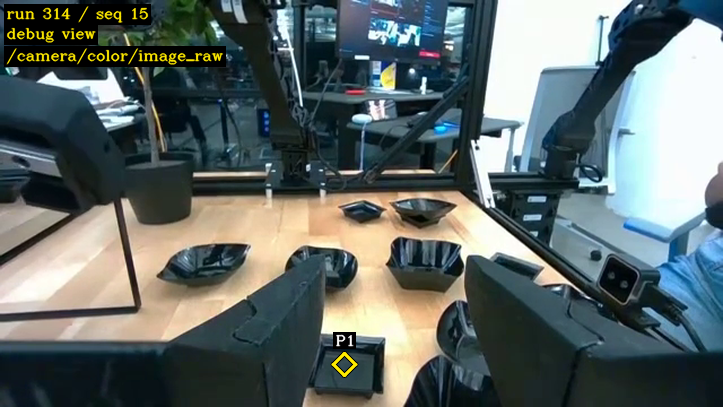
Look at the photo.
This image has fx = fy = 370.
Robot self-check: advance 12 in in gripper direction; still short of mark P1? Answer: no
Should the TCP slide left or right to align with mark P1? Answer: left
